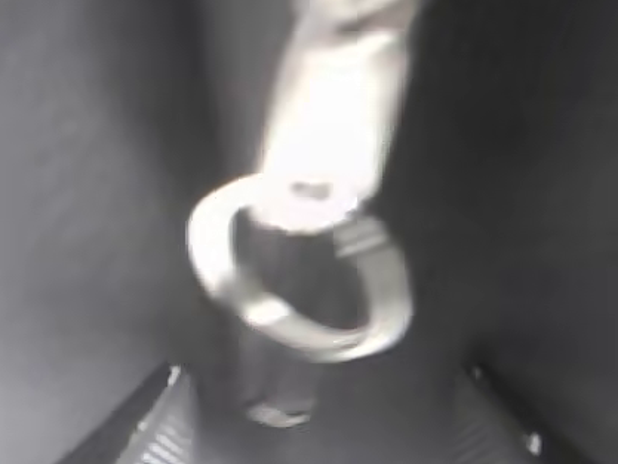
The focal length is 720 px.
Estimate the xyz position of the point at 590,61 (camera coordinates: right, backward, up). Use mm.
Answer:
(37, -95, 22)

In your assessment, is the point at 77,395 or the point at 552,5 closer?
the point at 552,5

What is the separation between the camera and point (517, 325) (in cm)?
11.2

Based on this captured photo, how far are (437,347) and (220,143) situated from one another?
0.156 feet

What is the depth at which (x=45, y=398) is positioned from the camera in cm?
13.5

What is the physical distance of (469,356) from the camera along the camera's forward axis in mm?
116

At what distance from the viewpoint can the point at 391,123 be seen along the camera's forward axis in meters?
0.10

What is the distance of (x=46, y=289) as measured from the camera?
128 millimetres

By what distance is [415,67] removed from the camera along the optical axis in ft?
0.33

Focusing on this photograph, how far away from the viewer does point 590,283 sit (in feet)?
0.35

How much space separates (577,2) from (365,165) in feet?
0.12

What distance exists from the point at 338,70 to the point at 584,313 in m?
0.05

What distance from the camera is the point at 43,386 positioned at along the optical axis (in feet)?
0.44

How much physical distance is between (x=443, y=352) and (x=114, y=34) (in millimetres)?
70

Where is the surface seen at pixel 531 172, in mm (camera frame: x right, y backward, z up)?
(31, -102, 8)

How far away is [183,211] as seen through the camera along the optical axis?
0.12m

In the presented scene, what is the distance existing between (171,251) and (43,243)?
0.02 meters

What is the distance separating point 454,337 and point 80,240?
64 mm

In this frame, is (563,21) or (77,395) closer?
(563,21)

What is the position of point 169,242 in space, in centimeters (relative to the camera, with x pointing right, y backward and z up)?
(-2.3, -12.0, -0.2)
